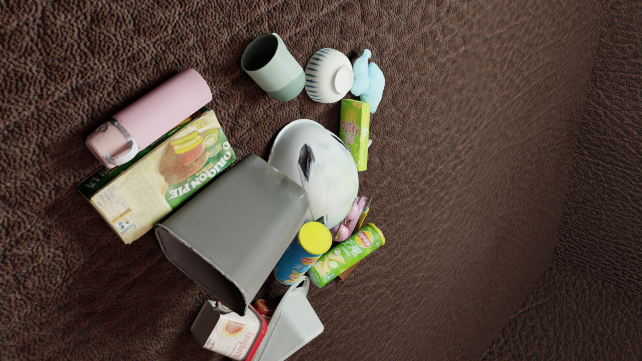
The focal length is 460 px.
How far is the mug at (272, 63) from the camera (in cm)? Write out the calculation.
Edge pixels: (253, 40), (294, 98)
Physical size parallel to the image plane ~ 13.3 cm
Apparent size = sqrt((294 - 253)**2 + (98 - 40)**2) = 71 px
Distance = focal length * physical size / apparent size = 460 * 13.3 / 71 = 86.2 cm
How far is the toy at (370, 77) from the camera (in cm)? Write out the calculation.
Edge pixels: (365, 49), (372, 113)
Physical size parallel to the image plane ~ 15.3 cm
Apparent size = sqrt((372 - 365)**2 + (113 - 49)**2) = 64 px
Distance = focal length * physical size / apparent size = 460 * 15.3 / 64 = 110.0 cm
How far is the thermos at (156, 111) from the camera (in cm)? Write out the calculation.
Edge pixels: (95, 157), (203, 78)
Physical size parallel to the image plane ~ 20.7 cm
Apparent size = sqrt((203 - 95)**2 + (157 - 78)**2) = 134 px
Distance = focal length * physical size / apparent size = 460 * 20.7 / 134 = 71.1 cm
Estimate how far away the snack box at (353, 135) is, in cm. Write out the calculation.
Edge pixels: (358, 100), (358, 171)
Physical size parallel to the image plane ~ 16.5 cm
Apparent size = 171 - 100 = 71 px
Distance = focal length * physical size / apparent size = 460 * 16.5 / 71 = 106.9 cm
